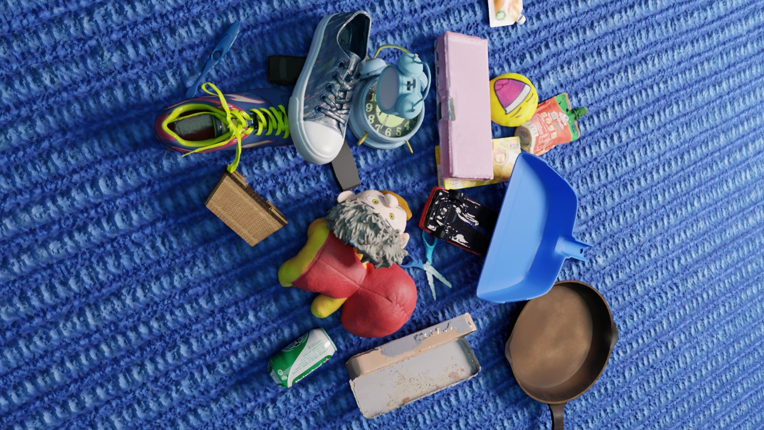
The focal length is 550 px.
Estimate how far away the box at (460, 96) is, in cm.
88.1
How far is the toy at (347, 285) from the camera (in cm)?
83.1
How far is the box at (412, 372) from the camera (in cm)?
87.8
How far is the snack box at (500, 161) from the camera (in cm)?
92.2
